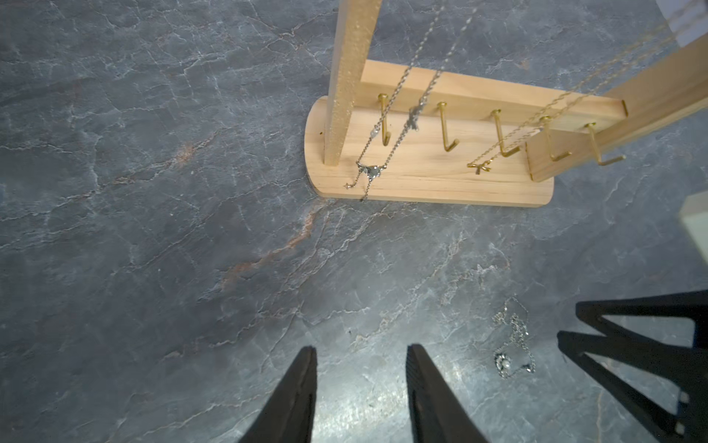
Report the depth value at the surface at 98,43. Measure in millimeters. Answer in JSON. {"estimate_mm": 211}
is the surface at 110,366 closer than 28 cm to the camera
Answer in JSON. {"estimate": true}
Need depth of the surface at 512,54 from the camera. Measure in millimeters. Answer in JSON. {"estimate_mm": 305}
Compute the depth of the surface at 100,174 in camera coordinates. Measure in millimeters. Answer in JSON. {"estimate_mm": 190}
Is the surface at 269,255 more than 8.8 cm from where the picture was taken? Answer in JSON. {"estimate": true}
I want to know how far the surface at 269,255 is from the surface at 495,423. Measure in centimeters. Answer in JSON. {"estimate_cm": 22.7}
